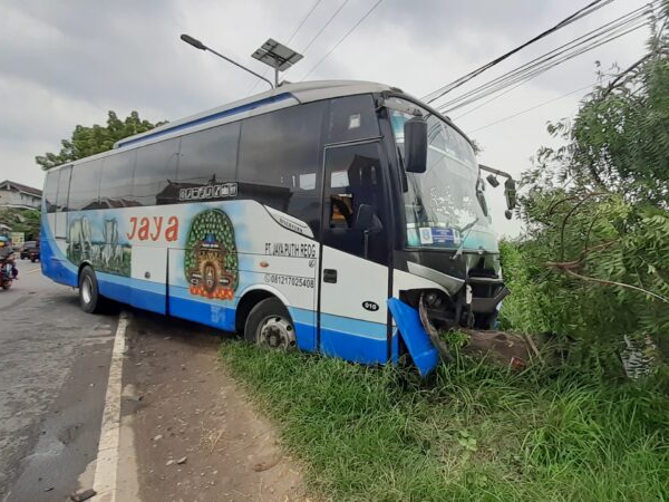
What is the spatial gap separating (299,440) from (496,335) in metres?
1.82

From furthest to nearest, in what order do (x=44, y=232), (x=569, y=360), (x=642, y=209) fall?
1. (x=44, y=232)
2. (x=569, y=360)
3. (x=642, y=209)

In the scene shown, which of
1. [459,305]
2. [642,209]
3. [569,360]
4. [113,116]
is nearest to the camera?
[642,209]

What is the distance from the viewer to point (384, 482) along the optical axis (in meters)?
2.69

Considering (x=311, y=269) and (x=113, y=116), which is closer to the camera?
(x=311, y=269)

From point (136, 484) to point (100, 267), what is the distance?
247 inches

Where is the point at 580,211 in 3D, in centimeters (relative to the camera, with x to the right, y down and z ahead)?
(173, -28, 295)

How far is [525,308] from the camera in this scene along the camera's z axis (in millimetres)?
4062

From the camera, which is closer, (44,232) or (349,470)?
(349,470)

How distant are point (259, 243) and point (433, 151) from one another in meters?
2.16

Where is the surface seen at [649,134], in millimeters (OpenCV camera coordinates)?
(2319, -859, 3029)

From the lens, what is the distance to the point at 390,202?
12.3 feet

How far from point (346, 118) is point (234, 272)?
2.30 meters

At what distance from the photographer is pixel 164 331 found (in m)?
7.66

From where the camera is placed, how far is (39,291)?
42.2 ft

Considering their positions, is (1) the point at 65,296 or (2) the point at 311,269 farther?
(1) the point at 65,296

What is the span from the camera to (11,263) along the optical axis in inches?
522

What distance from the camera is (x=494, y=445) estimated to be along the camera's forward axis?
2.92 metres

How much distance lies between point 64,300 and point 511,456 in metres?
11.2

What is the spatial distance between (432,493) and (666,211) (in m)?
2.18

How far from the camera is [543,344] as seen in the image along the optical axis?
137 inches

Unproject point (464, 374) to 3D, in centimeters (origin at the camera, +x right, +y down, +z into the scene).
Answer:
(107, 101, 353)

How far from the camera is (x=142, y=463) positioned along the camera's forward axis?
11.4 ft
